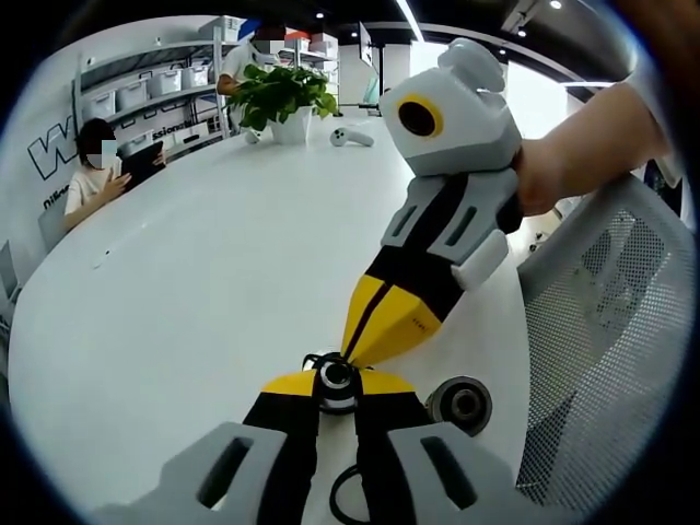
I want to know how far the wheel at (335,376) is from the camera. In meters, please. Roughly 0.123 meters from the viewpoint.
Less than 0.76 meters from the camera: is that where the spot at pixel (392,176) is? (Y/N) Y
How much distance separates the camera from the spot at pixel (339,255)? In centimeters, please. Estimated at 23.2 centimeters.
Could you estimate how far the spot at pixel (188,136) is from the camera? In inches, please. The camera is 64.5 inches from the spot at pixel (188,136).
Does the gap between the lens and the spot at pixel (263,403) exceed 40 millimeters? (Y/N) Y
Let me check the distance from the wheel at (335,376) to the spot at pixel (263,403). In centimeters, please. About 5.6 centimeters.
